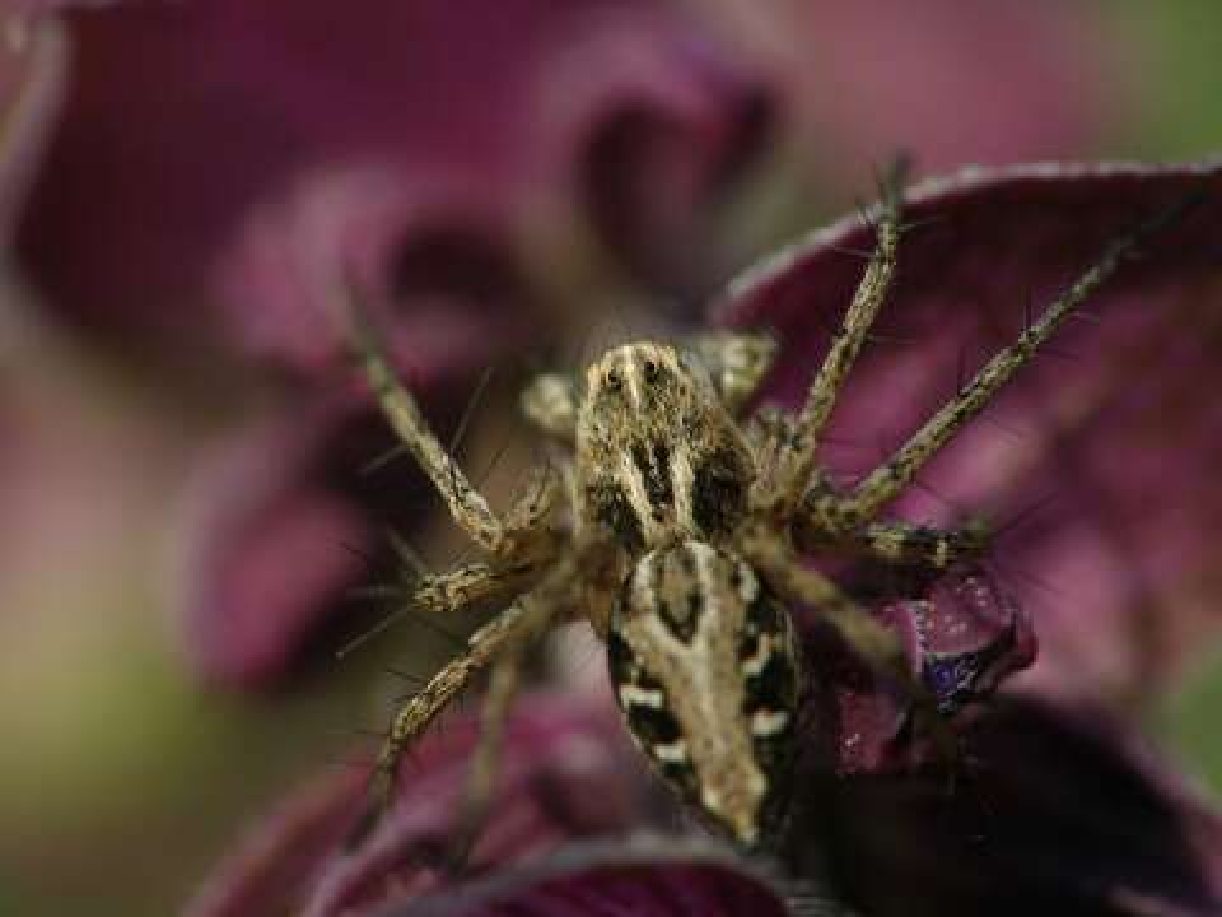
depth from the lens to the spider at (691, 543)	5.1cm.
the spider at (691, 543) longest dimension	1.4cm.
